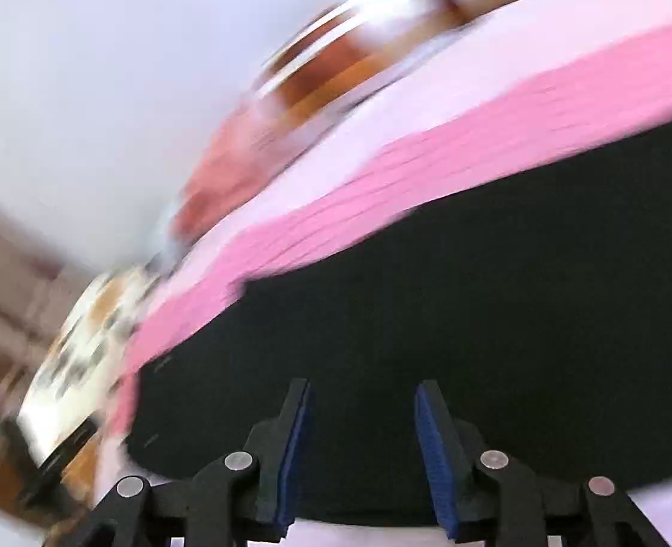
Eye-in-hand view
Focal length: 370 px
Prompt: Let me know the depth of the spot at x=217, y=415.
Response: around 13.0 inches

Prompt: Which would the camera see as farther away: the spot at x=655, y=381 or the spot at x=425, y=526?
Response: the spot at x=425, y=526

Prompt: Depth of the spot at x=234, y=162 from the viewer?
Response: around 23.9 inches

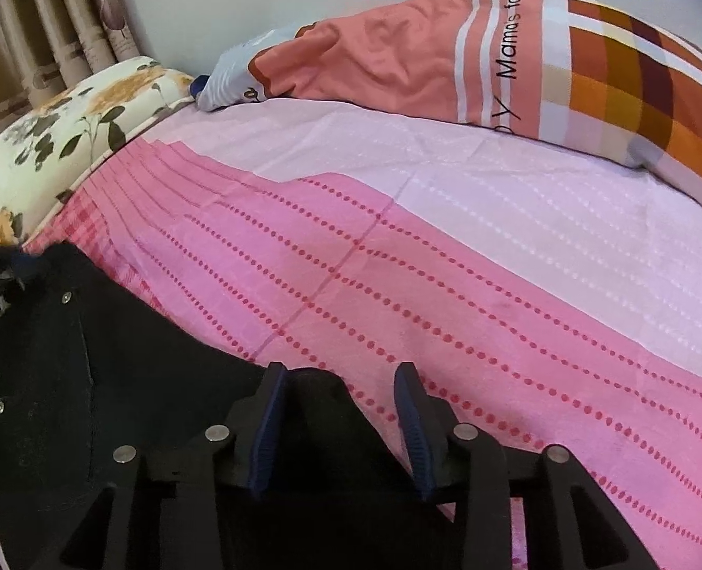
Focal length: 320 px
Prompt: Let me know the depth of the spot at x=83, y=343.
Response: around 5.4 inches

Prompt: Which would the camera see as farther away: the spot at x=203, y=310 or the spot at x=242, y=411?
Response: the spot at x=203, y=310

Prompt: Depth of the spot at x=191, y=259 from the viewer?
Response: around 7.5 inches

